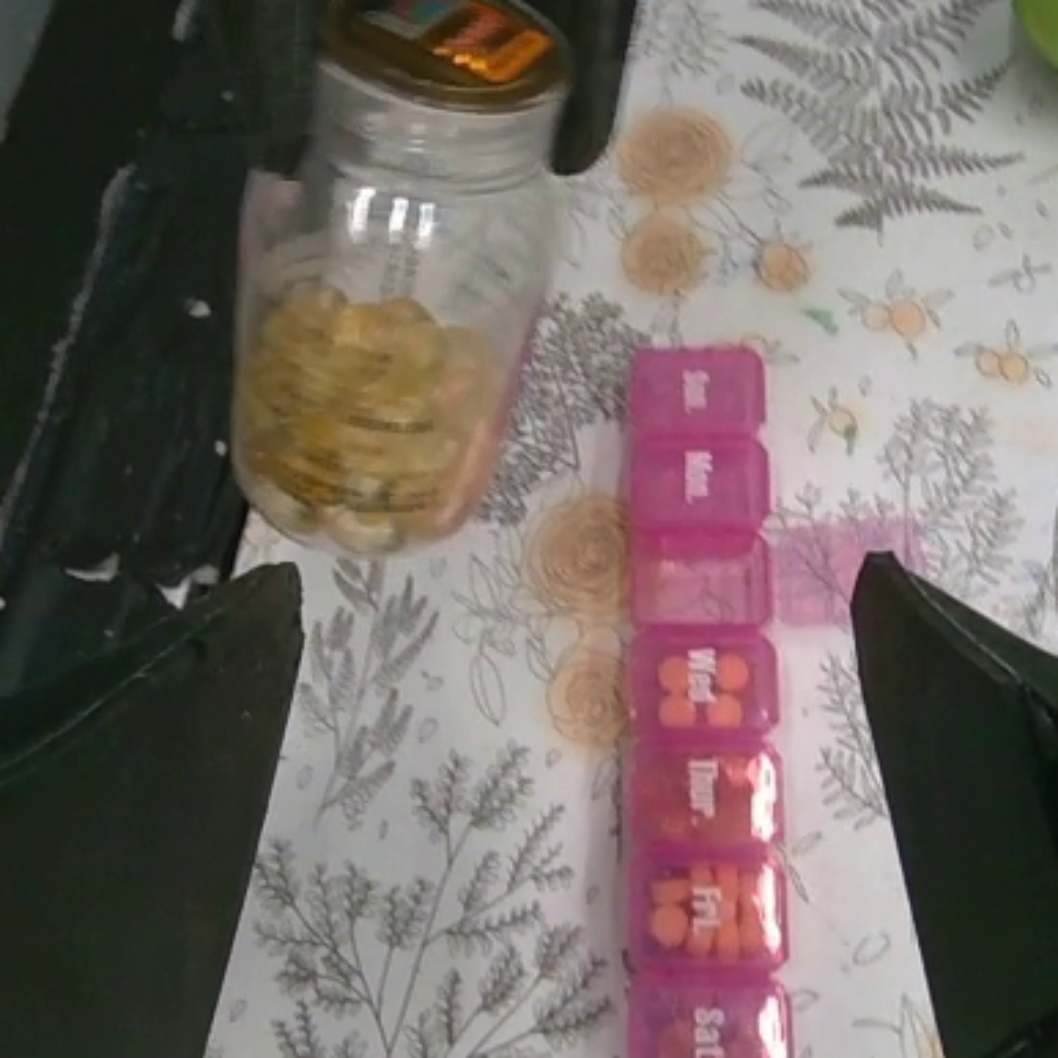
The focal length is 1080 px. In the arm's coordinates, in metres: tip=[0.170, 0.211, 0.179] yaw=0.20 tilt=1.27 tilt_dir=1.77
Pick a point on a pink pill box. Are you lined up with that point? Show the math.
Pink pill box: at (705, 1037)
Where the gripper would land if lowered straight down: (602, 751)
Offset right in the image ≈ 0.025 m
Offset up in the image ≈ -0.070 m
Image right, in the arm's axes = (cos(yaw), sin(yaw)) = (cos(0.20), sin(0.20)) = (0.980, 0.199)
Image up, in the arm's axes = (-sin(yaw), cos(yaw)) = (-0.199, 0.980)
Move = offset right × image right + offset up × image up = 0.025 × (0.980, 0.199) + (-0.070) × (-0.199, 0.980) = (0.038, -0.064) m
Target = tip + move = (0.170, 0.211) + (0.038, -0.064) = (0.208, 0.147) m
Distance to move = √(0.038² + (-0.064)²) = 0.074 m
Lined up (within 0.02 m)? 0.074 ≥ 0.02, so no
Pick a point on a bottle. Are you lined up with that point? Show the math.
Bottle: at (396, 269)
Where the gripper would land if lowered straight down: (602, 751)
Offset right in the image ≈ -0.025 m
Offset up in the image ≈ 0.043 m
Image right, in the arm's axes = (cos(yaw), sin(yaw)) = (cos(0.20), sin(0.20)) = (0.980, 0.199)
Image up, in the arm's axes = (-sin(yaw), cos(yaw)) = (-0.199, 0.980)
Move = offset right × image right + offset up × image up = -0.025 × (0.980, 0.199) + 0.043 × (-0.199, 0.980) = (-0.033, 0.037) m
Target = tip + move = (0.170, 0.211) + (-0.033, 0.037) = (0.137, 0.248) m
Distance to move = √((-0.033)² + 0.037²) = 0.050 m
Lined up (within 0.02 m)? 0.050 ≥ 0.02, so no
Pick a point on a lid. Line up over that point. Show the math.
Lid: at (437, 37)
Where the gripper would land if lowered straight down: (602, 751)
Offset right in the image ≈ -0.018 m
Offset up in the image ≈ 0.070 m
Image right, in the arm's axes = (cos(yaw), sin(yaw)) = (cos(0.20), sin(0.20)) = (0.980, 0.199)
Image up, in the arm's axes = (-sin(yaw), cos(yaw)) = (-0.199, 0.980)
Move = offset right × image right + offset up × image up = -0.018 × (0.980, 0.199) + 0.070 × (-0.199, 0.980) = (-0.032, 0.065) m
Target = tip + move = (0.170, 0.211) + (-0.032, 0.065) = (0.138, 0.276) m
Distance to move = √((-0.032)² + 0.065²) = 0.072 m
Lined up before the move (within 0.02 m)? 0.072 ≥ 0.02, so no
